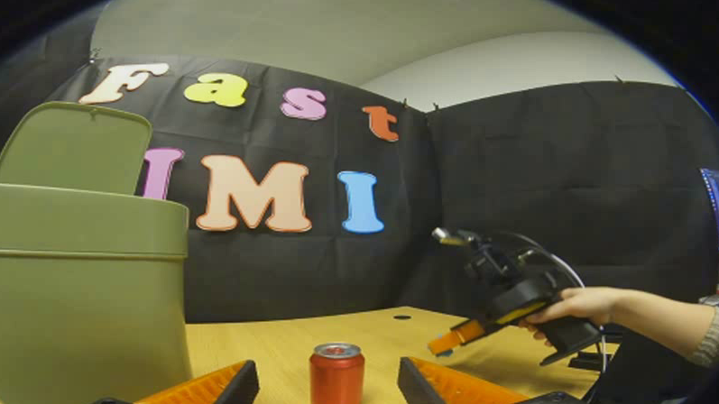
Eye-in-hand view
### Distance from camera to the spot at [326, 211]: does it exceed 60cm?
yep

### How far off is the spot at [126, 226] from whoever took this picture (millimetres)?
120mm

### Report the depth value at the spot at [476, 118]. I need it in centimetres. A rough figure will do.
103cm

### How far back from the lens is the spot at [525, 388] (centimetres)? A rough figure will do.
26cm

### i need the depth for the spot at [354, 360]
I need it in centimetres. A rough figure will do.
24cm

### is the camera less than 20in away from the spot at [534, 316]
yep

